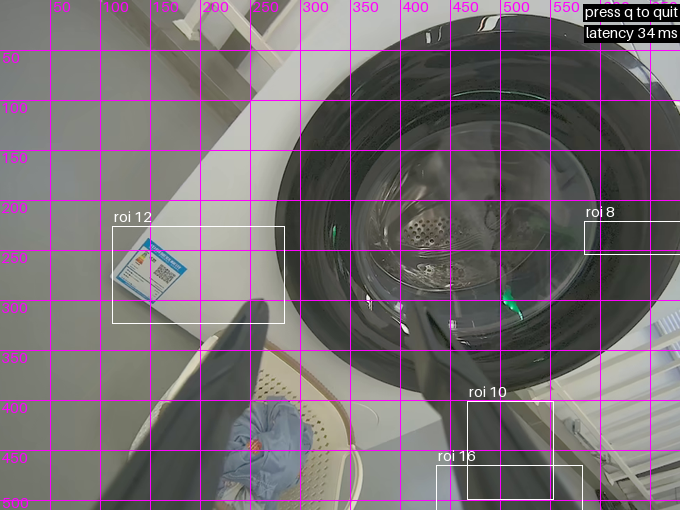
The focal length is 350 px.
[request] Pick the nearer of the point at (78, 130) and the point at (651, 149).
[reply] The point at (651, 149), it seems.
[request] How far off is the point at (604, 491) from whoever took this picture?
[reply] Its depth is about 2.055 m.
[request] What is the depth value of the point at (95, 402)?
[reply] 0.431 m from the camera.
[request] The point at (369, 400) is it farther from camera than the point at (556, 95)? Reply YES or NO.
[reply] YES
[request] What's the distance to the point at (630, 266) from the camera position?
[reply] Maybe 0.392 m.
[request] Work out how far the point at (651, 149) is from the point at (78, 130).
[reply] Approximately 0.869 m.
